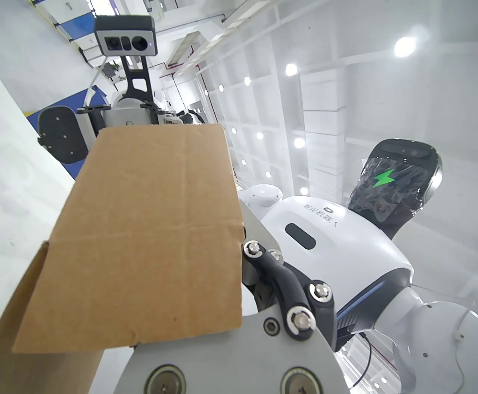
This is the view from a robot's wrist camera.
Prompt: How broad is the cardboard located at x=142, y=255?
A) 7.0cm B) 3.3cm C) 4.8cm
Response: A) 7.0cm

